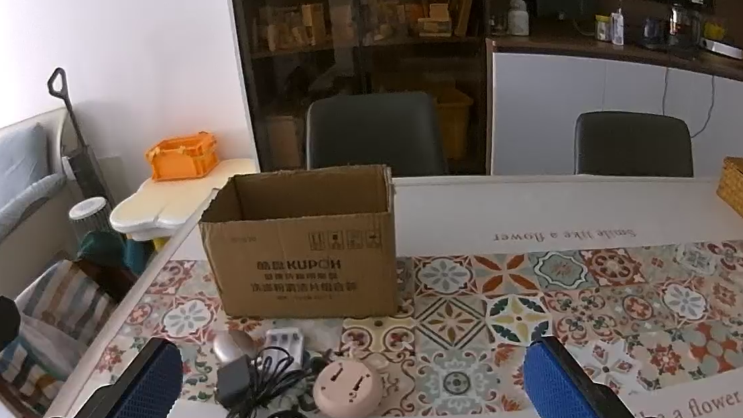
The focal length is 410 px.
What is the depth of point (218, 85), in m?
1.718
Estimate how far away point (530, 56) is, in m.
1.109
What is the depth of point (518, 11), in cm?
124.5
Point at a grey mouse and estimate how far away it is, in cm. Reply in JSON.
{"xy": [229, 343], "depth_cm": 46.2}
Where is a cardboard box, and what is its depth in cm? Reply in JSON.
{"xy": [296, 243], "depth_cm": 46.8}
